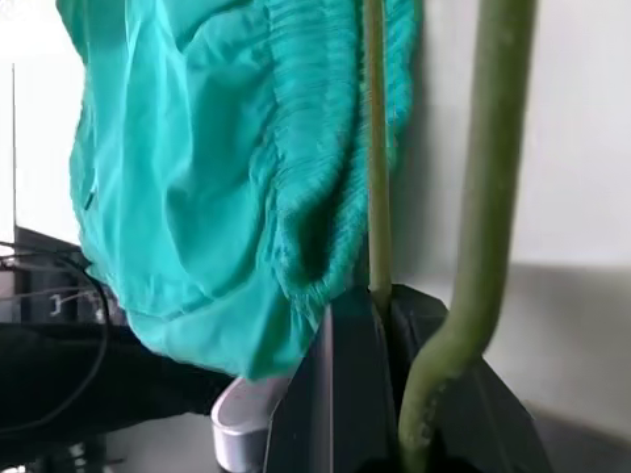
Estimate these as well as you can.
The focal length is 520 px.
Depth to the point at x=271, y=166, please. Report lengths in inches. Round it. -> It's about 5 in away.
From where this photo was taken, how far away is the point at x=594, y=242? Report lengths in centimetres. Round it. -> Estimated at 9 cm.
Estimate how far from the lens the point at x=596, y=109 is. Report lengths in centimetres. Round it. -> The point at x=596, y=109 sits about 9 cm away.
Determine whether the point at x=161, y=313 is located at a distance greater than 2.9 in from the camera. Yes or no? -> Yes
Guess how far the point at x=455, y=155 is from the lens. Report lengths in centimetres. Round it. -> About 11 cm.
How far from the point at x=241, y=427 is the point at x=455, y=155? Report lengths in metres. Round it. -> That's roughly 0.37 m.
